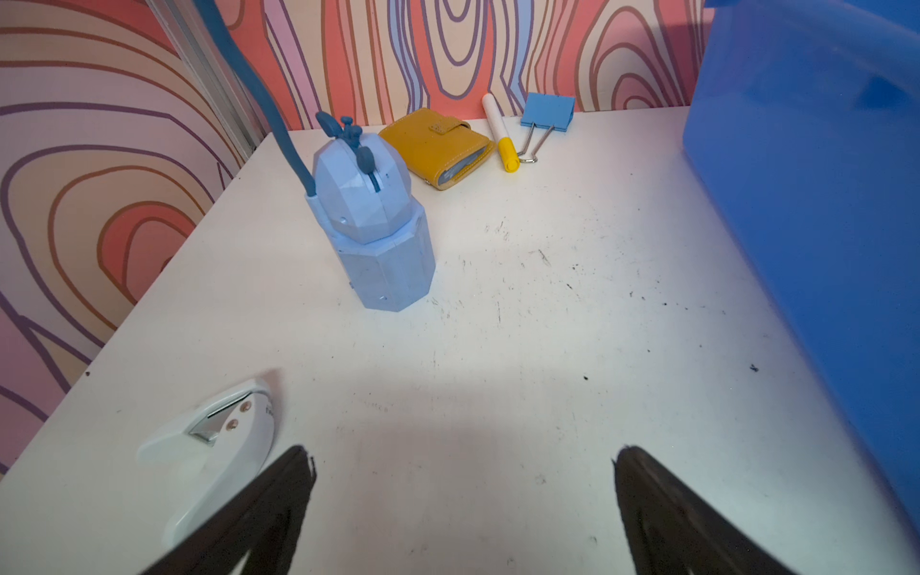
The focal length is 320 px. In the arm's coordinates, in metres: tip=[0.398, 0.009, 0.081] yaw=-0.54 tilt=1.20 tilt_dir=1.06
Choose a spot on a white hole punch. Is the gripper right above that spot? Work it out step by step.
White hole punch: at (214, 448)
Spot straight below the gripper: (473, 510)
Gap right in the image ≈ -0.121 m
Gap up in the image ≈ 0.022 m
Image right, in the arm's axes = (cos(yaw), sin(yaw)) = (cos(-0.54), sin(-0.54)) = (0.858, -0.514)
Image up, in the arm's axes = (-sin(yaw), cos(yaw)) = (0.514, 0.858)
Move = gap right × image right + gap up × image up = -0.121 × (0.858, -0.514) + 0.022 × (0.514, 0.858) = (-0.093, 0.081) m
Target = tip + move = (0.398, 0.009) + (-0.093, 0.081) = (0.305, 0.090) m
Distance to move = √((-0.093)² + 0.081²) = 0.123 m
Lined up (within 0.02 m)? 0.123 ≥ 0.02, so no
